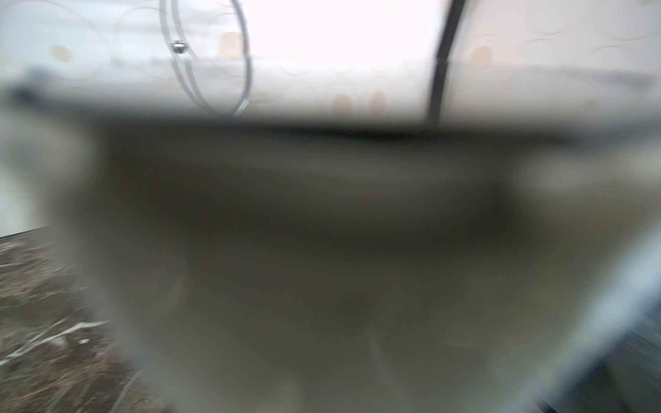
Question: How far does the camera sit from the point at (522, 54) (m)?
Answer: 0.502 metres

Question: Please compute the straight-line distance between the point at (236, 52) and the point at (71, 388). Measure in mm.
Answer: 462 millimetres

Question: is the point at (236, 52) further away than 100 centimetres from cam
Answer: nope

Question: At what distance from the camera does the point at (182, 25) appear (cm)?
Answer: 35.4 centimetres

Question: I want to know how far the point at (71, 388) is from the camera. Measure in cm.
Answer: 20.9 centimetres

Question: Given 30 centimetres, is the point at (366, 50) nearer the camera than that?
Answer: nope

